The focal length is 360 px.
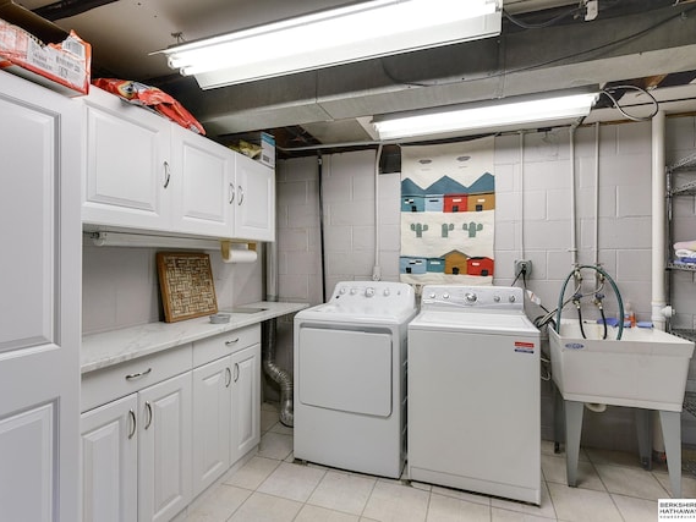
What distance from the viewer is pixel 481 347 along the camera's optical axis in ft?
6.47

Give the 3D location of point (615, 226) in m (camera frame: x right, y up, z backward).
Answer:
(1.84, 0.23, -2.43)

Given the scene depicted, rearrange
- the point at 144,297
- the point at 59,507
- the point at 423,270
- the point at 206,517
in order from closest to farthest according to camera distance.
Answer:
1. the point at 59,507
2. the point at 206,517
3. the point at 144,297
4. the point at 423,270

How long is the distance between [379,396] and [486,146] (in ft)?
6.38

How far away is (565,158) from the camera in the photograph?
2.52 metres

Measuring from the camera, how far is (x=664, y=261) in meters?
2.29

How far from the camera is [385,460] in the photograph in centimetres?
216

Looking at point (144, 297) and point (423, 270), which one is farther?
point (423, 270)

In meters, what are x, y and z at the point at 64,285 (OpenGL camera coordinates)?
(-0.89, -0.08, -1.16)

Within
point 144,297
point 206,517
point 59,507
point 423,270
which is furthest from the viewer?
point 423,270

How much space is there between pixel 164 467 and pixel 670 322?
10.2 feet

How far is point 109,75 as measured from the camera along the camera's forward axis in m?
2.11

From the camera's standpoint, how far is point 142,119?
1.75 meters

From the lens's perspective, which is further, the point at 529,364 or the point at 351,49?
the point at 529,364

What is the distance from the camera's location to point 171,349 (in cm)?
177

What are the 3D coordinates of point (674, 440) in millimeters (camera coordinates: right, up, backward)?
(1769, -973, -1916)

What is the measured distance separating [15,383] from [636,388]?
8.93 feet

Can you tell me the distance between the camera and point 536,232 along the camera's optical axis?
8.50 feet

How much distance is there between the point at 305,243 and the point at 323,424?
154 cm

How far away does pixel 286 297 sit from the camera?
3.32 meters

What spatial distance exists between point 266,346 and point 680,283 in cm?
308

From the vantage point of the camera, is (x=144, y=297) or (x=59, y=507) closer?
(x=59, y=507)

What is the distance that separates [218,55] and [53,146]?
2.73 ft
